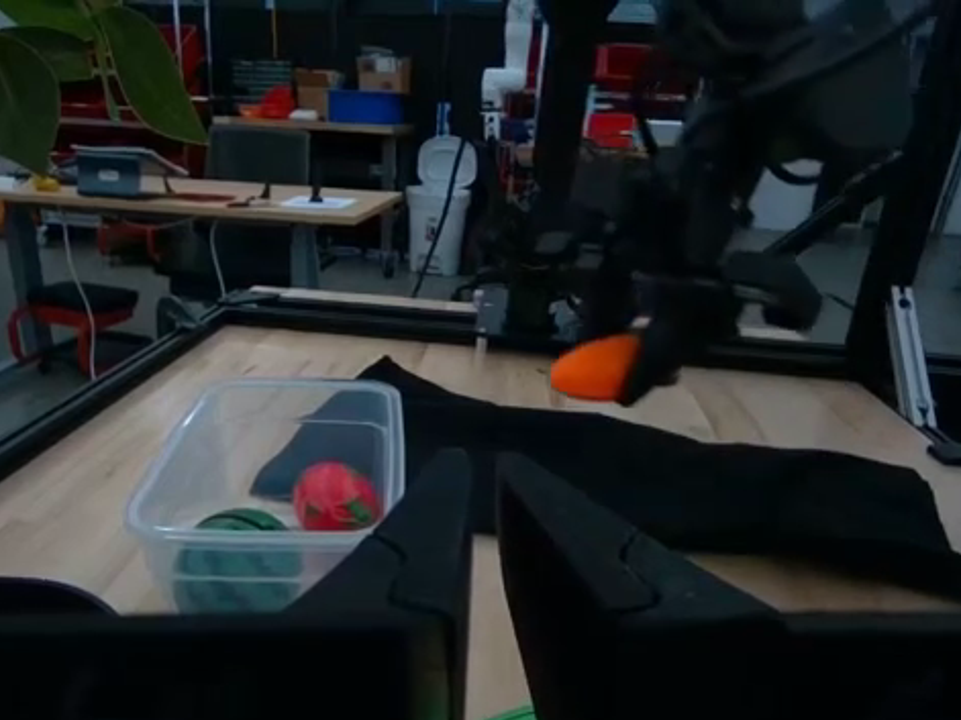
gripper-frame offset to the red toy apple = Left: 6 centimetres, down: 15 centimetres, forward: 24 centimetres
